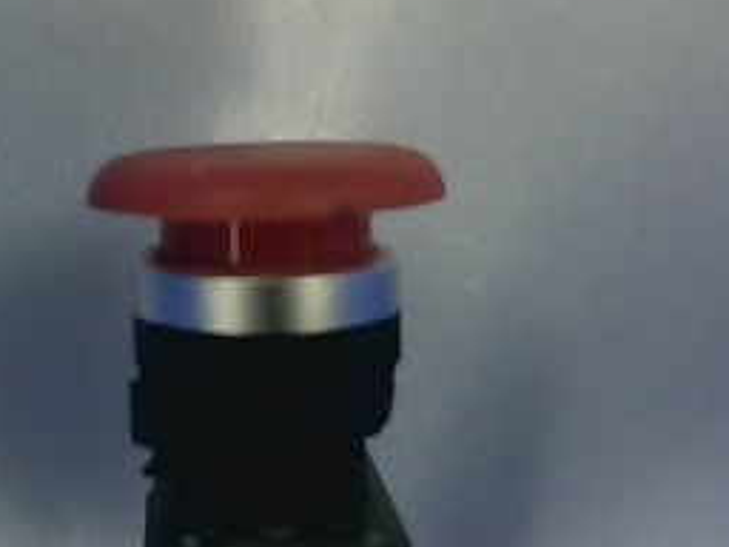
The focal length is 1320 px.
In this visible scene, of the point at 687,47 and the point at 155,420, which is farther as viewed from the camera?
the point at 687,47

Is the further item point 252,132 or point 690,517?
point 690,517

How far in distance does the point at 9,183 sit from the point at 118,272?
0.020 meters

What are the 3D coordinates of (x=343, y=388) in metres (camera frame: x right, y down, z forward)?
(-0.002, 0.012, 0.139)

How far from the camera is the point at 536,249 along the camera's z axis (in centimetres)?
19.7

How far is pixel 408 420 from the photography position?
202 mm

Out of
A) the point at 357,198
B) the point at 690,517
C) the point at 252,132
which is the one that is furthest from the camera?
the point at 690,517

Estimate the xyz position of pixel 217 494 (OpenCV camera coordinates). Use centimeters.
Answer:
(-1.5, 2.3, 13.8)

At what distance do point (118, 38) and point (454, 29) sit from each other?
4.7 centimetres

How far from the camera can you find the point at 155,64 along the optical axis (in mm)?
180

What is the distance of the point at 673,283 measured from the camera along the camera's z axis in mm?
202

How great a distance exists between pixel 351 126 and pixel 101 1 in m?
0.040

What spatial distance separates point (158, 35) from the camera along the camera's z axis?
179mm

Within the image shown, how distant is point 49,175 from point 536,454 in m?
0.085

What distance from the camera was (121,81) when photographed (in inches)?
7.08

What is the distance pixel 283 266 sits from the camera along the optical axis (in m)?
0.138

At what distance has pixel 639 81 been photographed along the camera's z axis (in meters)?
0.192

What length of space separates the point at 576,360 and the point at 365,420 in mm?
68

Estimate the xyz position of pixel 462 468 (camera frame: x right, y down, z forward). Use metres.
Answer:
(0.015, 0.029, 0.206)

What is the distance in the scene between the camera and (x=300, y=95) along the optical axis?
0.607 ft

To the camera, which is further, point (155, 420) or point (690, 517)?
point (690, 517)

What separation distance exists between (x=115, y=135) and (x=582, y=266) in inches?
2.79

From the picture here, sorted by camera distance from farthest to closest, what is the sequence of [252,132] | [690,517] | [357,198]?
1. [690,517]
2. [252,132]
3. [357,198]
